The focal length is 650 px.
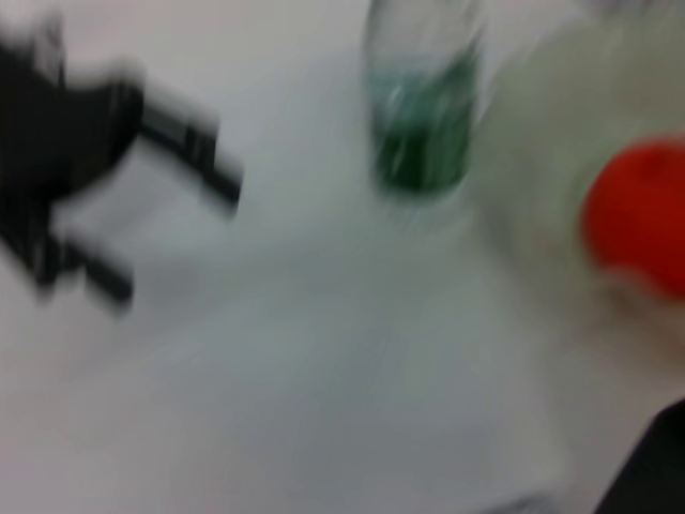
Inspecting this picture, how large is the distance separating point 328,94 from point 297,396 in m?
0.255

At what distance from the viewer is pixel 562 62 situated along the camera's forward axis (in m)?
0.421

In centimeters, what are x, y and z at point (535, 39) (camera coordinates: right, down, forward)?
(14.9, -17.6, 52.5)

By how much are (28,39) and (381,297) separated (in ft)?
1.407

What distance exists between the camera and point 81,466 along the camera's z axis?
1.139 feet

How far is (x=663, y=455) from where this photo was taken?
0.220 metres

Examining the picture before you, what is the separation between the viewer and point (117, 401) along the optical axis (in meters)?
0.368

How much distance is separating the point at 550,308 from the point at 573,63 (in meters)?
0.164

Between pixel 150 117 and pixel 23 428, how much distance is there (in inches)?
7.49

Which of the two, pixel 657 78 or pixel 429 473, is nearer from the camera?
pixel 429 473

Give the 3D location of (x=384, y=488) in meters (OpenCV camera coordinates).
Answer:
(0.018, 0.115, 0.326)

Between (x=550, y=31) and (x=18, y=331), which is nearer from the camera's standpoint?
(x=18, y=331)

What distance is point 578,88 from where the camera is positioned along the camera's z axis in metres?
0.427

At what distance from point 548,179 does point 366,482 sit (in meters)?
0.228

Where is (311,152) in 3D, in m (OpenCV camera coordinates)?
(-0.028, -0.077, 0.473)

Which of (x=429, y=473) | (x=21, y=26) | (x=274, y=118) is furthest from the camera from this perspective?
(x=21, y=26)

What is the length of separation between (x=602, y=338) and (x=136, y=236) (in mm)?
301

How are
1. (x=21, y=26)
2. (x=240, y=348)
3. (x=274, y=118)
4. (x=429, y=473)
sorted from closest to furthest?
1. (x=429, y=473)
2. (x=240, y=348)
3. (x=274, y=118)
4. (x=21, y=26)

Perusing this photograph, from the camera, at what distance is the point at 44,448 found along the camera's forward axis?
0.355 meters

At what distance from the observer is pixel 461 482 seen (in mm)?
324

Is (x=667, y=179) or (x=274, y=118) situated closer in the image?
(x=667, y=179)

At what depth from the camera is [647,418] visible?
1.100ft

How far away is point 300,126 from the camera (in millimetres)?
491
